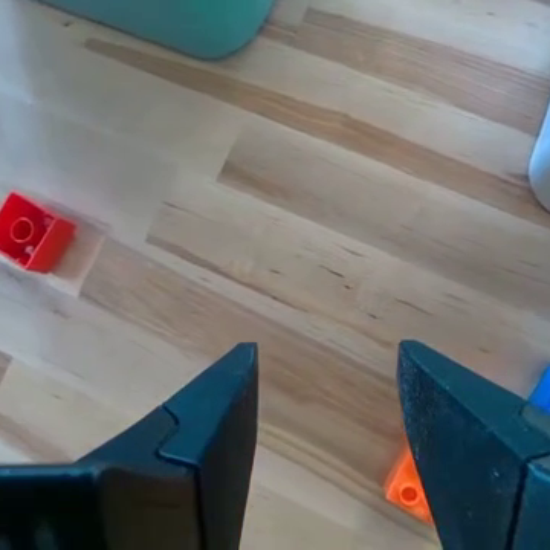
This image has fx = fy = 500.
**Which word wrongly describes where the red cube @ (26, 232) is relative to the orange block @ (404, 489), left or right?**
right

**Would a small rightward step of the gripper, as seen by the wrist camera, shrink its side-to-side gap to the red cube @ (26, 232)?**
no

